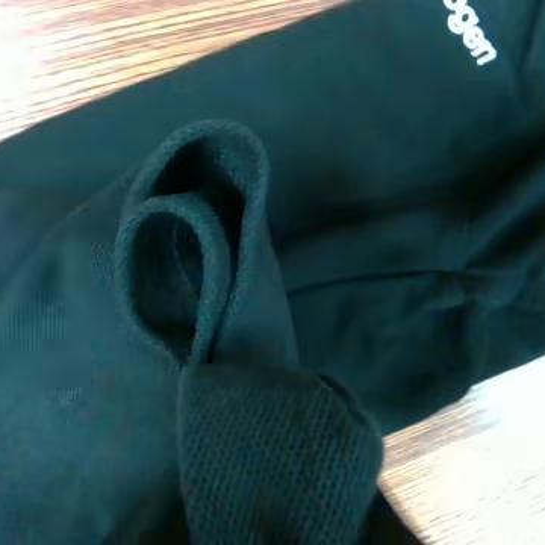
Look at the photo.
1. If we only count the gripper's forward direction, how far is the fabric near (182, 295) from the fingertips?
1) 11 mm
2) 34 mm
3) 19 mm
2) 34 mm
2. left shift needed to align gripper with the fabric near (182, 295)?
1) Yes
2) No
1) Yes
